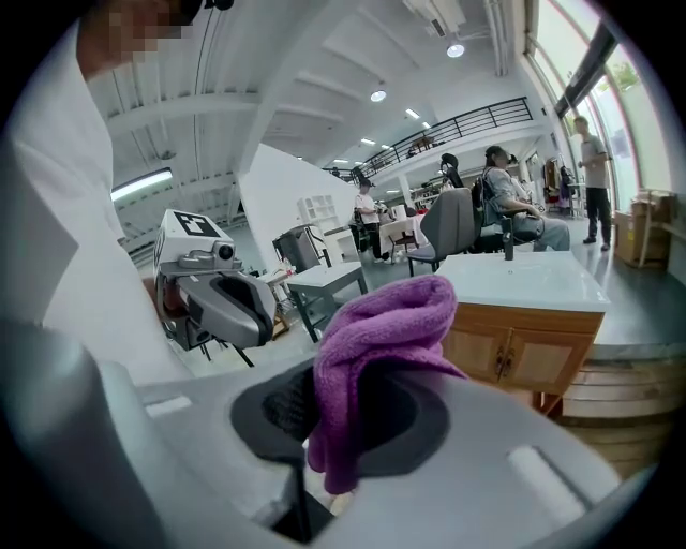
Prompt: Between the surface at (423, 241) and the surface at (401, 346), how far is it?
A) 120 centimeters
B) 228 centimeters
C) 432 centimeters
Response: B

Prompt: Need depth of the surface at (251, 150) from the camera.
A) 184 centimeters
B) 118 centimeters
C) 288 centimeters
Response: A

Prompt: I want to know how far the surface at (423, 241) is from the camera.
A) 205 centimeters
B) 420 centimeters
Response: A

